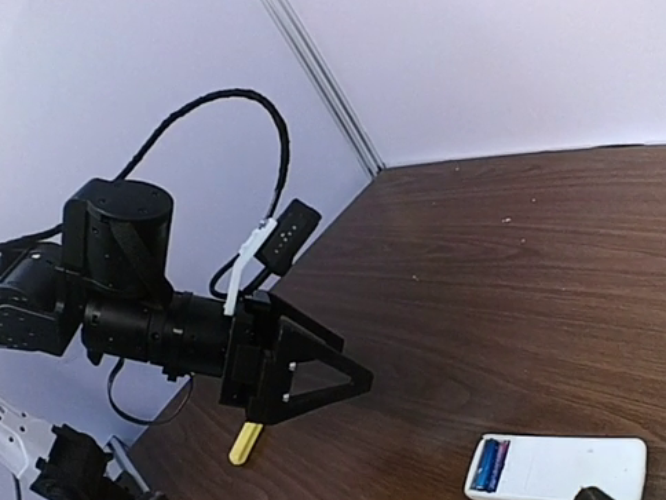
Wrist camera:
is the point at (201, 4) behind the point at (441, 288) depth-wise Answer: yes
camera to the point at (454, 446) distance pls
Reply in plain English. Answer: The camera is separated from the point at (454, 446) by 0.357 m.
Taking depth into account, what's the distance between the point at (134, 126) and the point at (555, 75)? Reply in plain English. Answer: The distance of the point at (134, 126) from the point at (555, 75) is about 0.644 m.
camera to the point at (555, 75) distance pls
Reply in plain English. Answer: The z-distance from the camera to the point at (555, 75) is 0.598 m.
